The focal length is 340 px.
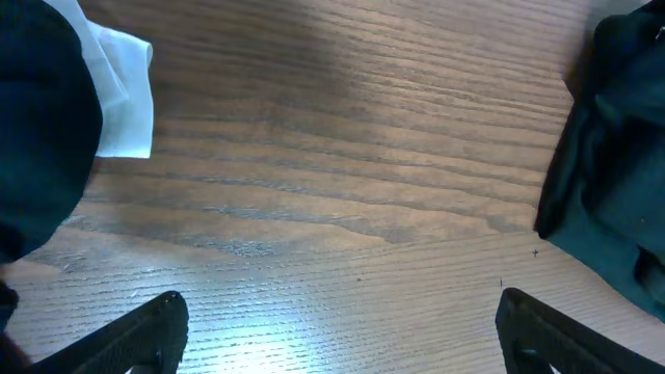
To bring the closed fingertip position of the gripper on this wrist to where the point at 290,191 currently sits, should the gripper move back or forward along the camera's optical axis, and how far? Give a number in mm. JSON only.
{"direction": "forward", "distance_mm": 87}

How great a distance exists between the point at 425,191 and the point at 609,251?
0.17 meters

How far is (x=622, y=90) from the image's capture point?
0.24 metres

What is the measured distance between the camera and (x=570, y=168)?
0.827 feet

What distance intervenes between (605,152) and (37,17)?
32.7 cm

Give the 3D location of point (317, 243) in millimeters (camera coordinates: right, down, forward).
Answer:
(-10, 31, 189)

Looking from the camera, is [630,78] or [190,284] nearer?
[190,284]

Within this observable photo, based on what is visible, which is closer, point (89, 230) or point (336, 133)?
point (89, 230)

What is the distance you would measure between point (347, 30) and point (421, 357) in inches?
8.16

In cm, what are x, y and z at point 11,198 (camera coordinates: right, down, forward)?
(-11.5, 0.4, 11.8)

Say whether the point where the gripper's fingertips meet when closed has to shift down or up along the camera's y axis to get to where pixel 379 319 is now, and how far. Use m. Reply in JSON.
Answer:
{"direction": "down", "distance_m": 0.047}

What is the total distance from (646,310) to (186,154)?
14.71 inches

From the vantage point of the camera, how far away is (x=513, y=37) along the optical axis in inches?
9.32

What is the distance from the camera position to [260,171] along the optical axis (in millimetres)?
176

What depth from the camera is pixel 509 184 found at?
0.24m

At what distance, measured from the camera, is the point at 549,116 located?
0.25 m

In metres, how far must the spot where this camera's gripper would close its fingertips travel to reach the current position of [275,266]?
0.09

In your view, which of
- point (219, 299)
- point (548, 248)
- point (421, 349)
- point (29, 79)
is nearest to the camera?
point (29, 79)

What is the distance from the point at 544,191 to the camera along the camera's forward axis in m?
0.25

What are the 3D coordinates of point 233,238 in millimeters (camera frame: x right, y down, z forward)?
(-52, 26, 172)

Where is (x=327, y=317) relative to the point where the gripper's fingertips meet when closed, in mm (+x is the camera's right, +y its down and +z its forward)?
(-3, 41, 98)

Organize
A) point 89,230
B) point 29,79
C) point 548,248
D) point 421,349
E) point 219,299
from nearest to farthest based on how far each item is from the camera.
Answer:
point 29,79
point 89,230
point 219,299
point 421,349
point 548,248

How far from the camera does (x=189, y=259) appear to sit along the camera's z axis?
0.542 ft

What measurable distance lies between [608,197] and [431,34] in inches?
6.62

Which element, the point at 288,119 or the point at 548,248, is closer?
the point at 288,119

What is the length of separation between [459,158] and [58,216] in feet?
0.70

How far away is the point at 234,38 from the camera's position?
0.17 m
